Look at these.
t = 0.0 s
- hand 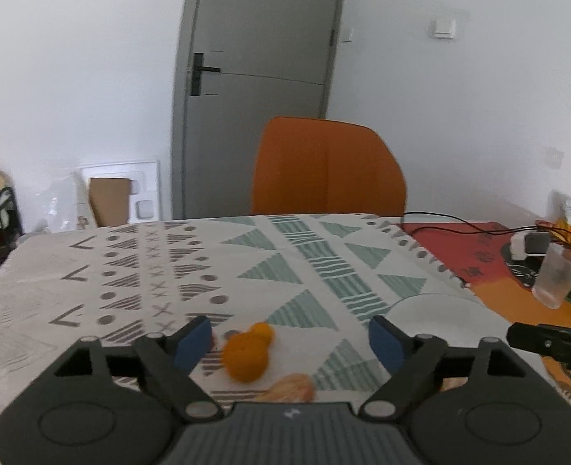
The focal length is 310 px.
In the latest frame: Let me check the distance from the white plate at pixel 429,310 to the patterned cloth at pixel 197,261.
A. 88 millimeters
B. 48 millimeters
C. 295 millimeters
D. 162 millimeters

C

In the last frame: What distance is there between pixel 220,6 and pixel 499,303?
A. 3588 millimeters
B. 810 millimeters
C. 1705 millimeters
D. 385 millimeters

C

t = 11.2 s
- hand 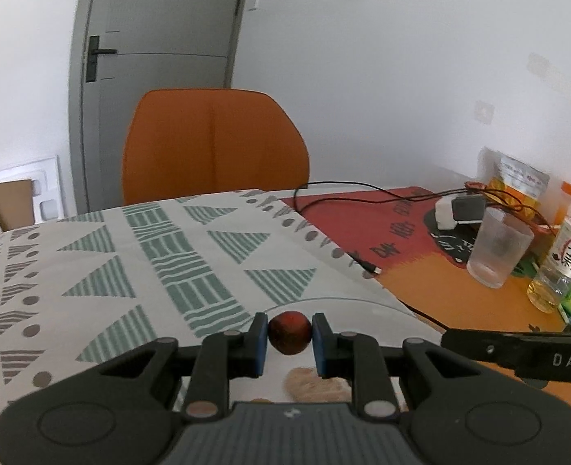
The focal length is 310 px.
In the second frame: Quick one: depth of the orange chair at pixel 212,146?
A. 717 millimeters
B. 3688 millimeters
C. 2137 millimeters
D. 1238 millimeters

A

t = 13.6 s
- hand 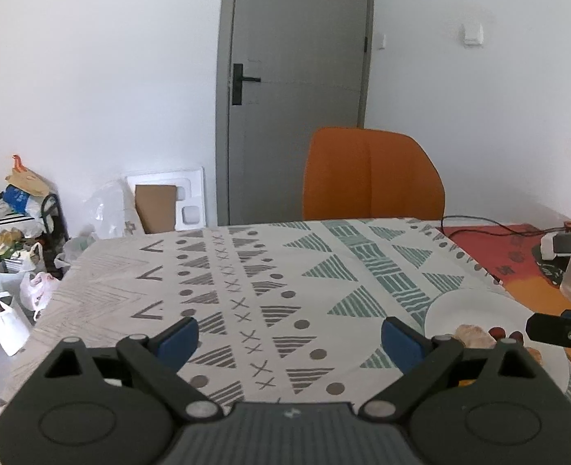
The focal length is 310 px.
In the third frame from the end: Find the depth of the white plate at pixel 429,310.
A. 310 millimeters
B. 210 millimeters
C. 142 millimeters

A

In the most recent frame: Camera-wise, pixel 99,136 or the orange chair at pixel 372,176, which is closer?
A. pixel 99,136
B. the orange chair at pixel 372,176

B

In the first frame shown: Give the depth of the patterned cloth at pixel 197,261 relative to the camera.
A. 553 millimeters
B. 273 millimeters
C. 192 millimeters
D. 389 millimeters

D

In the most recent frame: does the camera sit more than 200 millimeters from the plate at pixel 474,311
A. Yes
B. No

A

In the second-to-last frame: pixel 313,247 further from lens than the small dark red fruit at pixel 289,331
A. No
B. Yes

B

